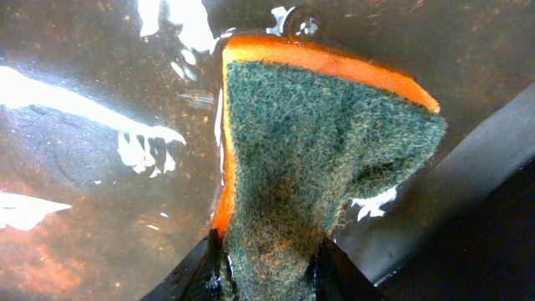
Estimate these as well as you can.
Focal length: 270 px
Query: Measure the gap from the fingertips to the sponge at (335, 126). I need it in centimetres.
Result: About 4.9 cm straight-line.
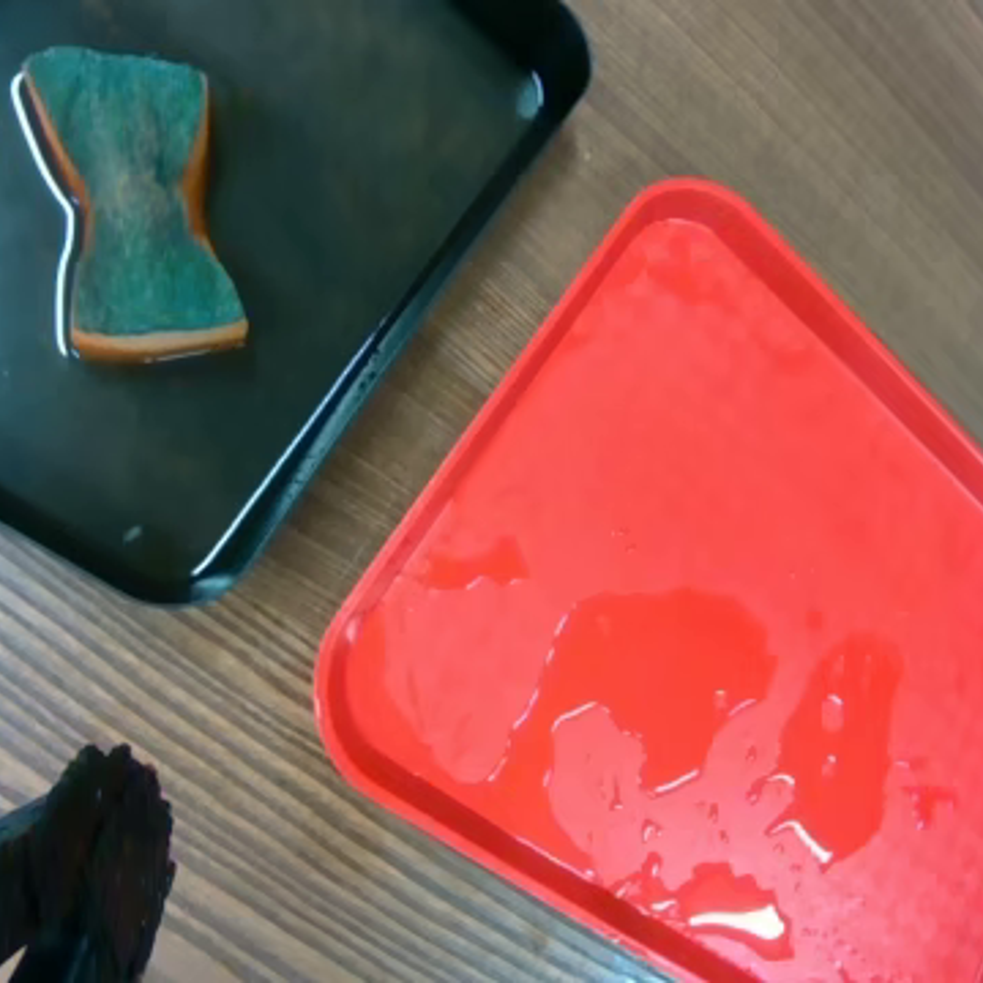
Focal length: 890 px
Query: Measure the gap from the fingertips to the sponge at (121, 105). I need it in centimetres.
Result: About 28.1 cm straight-line.
